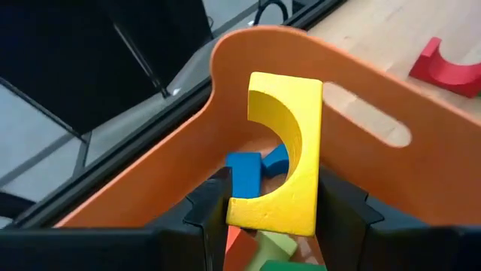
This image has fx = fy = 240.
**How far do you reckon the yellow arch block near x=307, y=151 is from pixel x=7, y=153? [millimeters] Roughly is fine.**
1917

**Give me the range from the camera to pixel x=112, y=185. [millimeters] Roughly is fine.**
166

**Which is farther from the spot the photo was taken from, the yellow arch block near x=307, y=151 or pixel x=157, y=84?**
pixel x=157, y=84

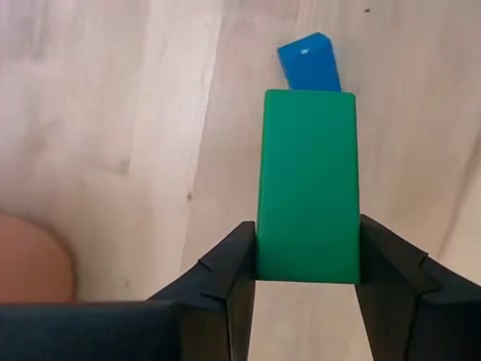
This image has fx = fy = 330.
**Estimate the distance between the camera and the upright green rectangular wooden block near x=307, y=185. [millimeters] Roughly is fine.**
93

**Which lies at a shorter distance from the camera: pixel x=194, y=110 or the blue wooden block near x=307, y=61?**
blue wooden block near x=307, y=61

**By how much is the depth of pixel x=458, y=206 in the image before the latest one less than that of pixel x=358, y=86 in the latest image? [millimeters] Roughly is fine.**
91

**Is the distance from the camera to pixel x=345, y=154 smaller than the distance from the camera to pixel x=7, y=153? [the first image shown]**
yes

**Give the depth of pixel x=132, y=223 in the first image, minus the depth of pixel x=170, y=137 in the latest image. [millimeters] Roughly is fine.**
-32

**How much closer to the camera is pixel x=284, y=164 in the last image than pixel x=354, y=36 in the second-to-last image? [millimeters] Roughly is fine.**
205

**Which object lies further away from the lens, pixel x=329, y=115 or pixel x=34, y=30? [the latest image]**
pixel x=34, y=30

